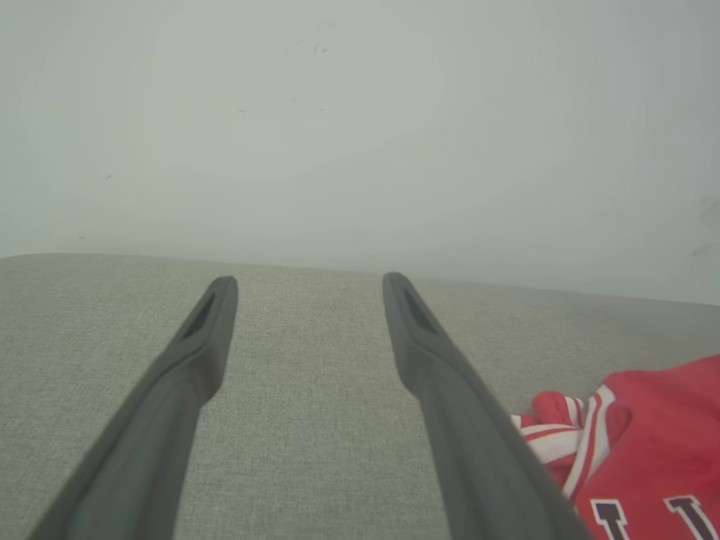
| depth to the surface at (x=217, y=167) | 55 centimetres. |
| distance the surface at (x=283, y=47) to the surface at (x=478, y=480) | 56 centimetres. |
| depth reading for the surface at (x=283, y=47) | 49 centimetres. |
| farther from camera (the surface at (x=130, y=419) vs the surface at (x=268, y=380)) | The surface at (x=268, y=380). |
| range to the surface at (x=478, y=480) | 6 centimetres. |
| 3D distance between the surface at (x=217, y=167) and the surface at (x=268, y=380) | 40 centimetres. |
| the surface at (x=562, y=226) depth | 67 centimetres. |
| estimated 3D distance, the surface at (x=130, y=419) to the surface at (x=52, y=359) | 28 centimetres. |
